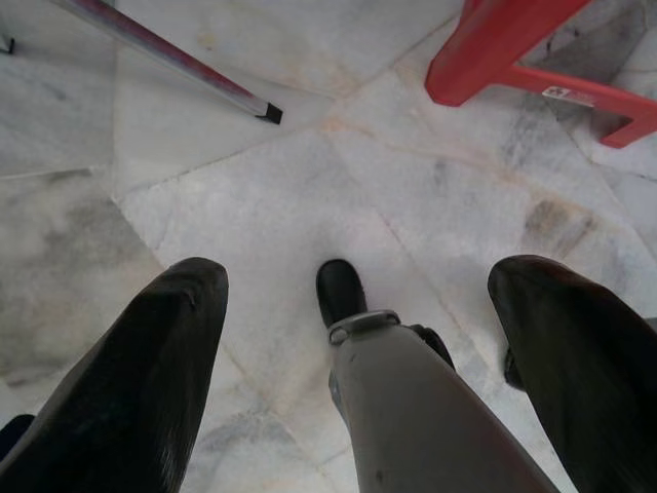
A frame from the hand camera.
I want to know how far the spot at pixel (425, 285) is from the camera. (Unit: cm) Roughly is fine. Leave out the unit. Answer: 65
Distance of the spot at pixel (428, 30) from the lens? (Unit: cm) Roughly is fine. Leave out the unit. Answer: 64
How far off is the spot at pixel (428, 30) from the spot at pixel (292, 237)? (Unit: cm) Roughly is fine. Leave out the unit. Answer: 38
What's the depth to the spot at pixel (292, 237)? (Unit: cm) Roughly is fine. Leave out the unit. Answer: 64
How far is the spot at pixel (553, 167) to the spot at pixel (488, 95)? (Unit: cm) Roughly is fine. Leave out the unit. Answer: 15
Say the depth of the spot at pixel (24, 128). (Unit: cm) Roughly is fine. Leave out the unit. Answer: 62
